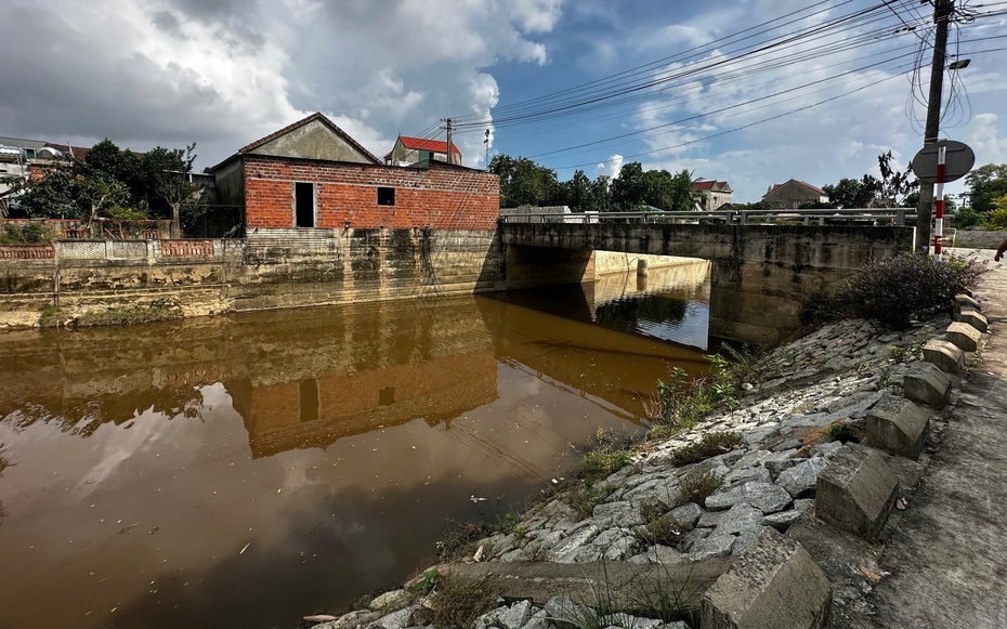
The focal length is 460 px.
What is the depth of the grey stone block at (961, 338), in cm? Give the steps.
Edges: (946, 327), (978, 347)
Actual span ≈ 36.4 cm
Span in pixels = √((978 - 946)² + (347 - 327)²) = 38 px
Distance = focal length × actual span / span in pixels = 460 × 36.4 / 38 = 440.6 cm
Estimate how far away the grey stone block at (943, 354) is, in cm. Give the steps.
Edges: (923, 345), (964, 368)
Actual span ≈ 40.2 cm
Span in pixels = √((964 - 923)² + (368 - 345)²) = 47 px
Distance = focal length × actual span / span in pixels = 460 × 40.2 / 47 = 393.4 cm
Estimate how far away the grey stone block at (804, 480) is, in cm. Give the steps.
Edges: (775, 482), (827, 460)
Actual span ≈ 38.0 cm
Span in pixels = √((827 - 775)² + (482 - 460)²) = 56 px
Distance = focal length × actual span / span in pixels = 460 × 38.0 / 56 = 312.1 cm
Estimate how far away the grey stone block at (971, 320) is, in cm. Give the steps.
Edges: (955, 315), (987, 330)
Actual span ≈ 40.3 cm
Span in pixels = √((987 - 955)² + (330 - 315)²) = 35 px
Distance = focal length × actual span / span in pixels = 460 × 40.3 / 35 = 529.7 cm
